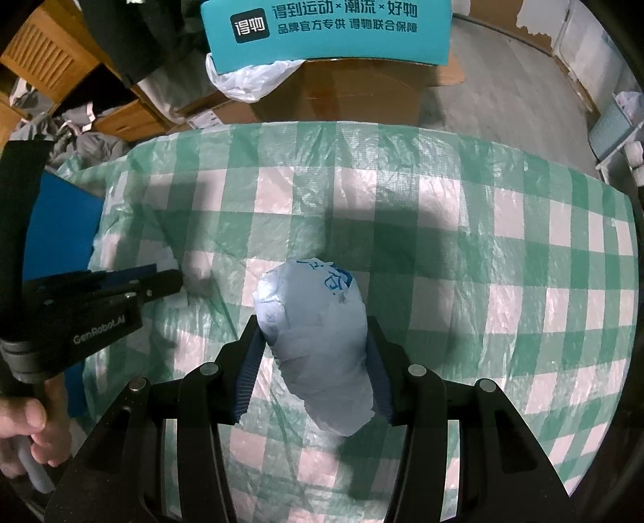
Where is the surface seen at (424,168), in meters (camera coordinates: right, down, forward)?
(0.076, -0.062, 0.147)

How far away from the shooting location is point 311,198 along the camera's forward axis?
16.8 centimetres

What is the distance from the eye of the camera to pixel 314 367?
0.094 meters

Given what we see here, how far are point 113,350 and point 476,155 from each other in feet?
1.156

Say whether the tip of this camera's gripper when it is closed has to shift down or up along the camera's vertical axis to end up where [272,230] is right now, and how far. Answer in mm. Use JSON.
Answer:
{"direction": "up", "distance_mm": 58}

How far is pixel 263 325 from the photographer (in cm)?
10.1

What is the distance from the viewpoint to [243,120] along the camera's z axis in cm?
53.2

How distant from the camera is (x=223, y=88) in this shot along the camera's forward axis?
302 millimetres

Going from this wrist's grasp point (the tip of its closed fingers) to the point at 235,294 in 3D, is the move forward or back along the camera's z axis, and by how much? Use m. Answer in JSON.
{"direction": "forward", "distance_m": 0.045}

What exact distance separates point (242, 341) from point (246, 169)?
5.30 inches

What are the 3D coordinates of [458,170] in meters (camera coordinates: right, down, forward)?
(0.101, -0.061, 0.141)

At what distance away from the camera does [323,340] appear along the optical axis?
0.309 ft

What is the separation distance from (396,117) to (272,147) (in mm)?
356

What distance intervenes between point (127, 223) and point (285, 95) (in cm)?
32.6

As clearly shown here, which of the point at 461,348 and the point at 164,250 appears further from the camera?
the point at 164,250

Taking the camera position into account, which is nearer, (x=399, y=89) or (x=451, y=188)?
(x=451, y=188)

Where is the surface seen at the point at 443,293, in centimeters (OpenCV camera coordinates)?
(8.7, 2.2, 14.7)

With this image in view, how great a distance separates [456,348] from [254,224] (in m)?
0.168

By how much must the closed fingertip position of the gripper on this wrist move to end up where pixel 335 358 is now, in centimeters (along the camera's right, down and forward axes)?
(0.9, 0.3, -3.4)

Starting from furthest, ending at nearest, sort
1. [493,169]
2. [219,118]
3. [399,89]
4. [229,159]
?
[219,118]
[399,89]
[229,159]
[493,169]

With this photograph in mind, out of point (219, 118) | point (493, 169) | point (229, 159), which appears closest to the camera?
point (493, 169)

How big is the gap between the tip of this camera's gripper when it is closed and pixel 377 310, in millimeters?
50

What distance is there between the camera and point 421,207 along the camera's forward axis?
0.151 meters

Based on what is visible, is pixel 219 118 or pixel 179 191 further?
pixel 219 118

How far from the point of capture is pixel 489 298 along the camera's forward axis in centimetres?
13.9

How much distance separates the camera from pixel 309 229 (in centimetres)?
16.9

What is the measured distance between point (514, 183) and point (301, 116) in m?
0.395
